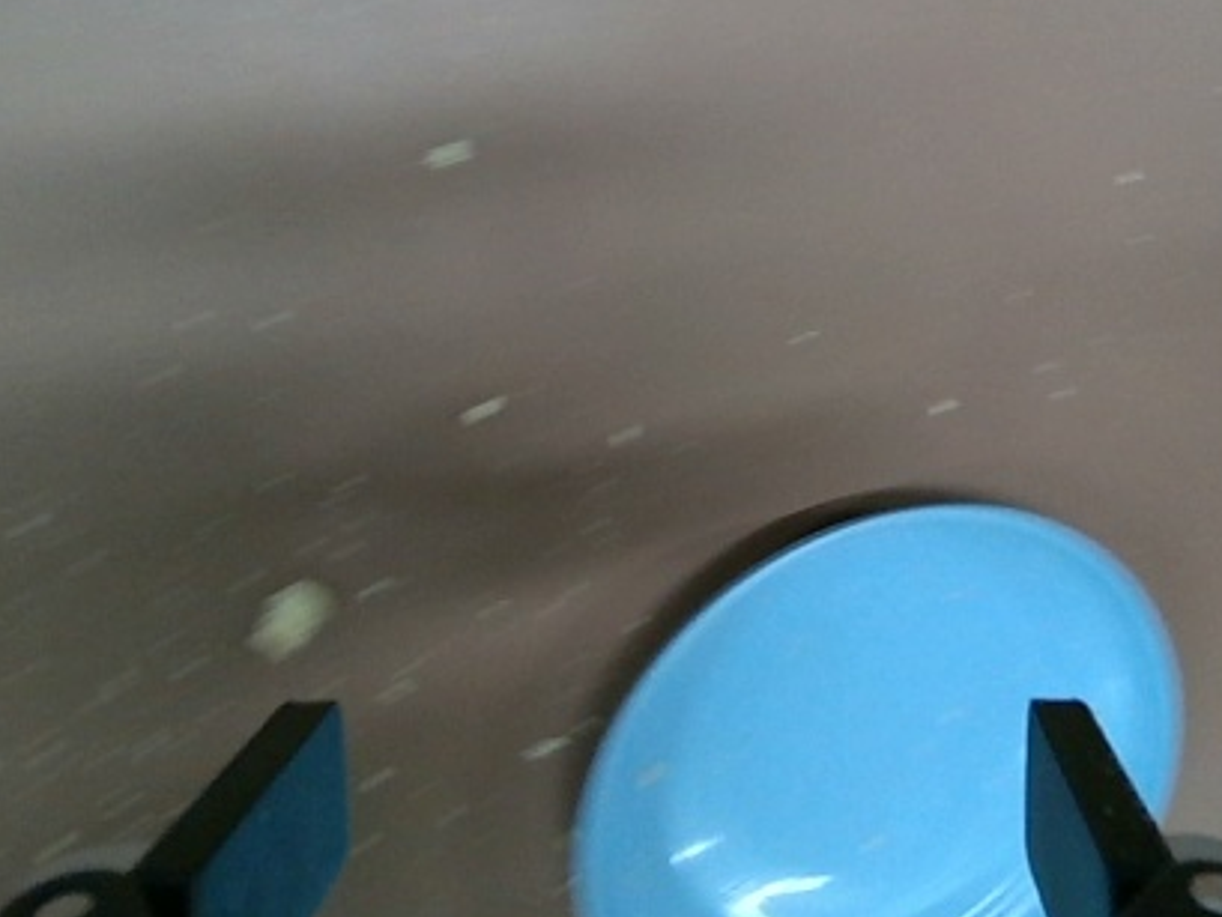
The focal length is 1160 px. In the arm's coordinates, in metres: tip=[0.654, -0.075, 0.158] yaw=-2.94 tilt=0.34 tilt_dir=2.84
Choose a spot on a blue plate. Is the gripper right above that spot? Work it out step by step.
Blue plate: pixel (802, 810)
Spot straight below the gripper: (546, 374)
Error right in the picture ≈ 0.070 m
Error up in the picture ≈ -0.152 m
Picture right, in the arm's axes = (cos(yaw), sin(yaw)) = (cos(-2.94), sin(-2.94)) = (-0.980, -0.200)
Picture up, in the arm's axes = (-sin(yaw), cos(yaw)) = (0.200, -0.980)
Move = error right * picture right + error up * picture up = 0.070 * (-0.980, -0.200) + (-0.152) * (0.200, -0.980) = (-0.099, 0.135) m
New position = tip + move = (0.654, -0.075) + (-0.099, 0.135) = (0.555, 0.060) m
Length of the move = sqrt((-0.099)^2 + 0.135^2) = 0.167 m
Lined up (within 0.02 m)? 0.167 >= 0.02, so no
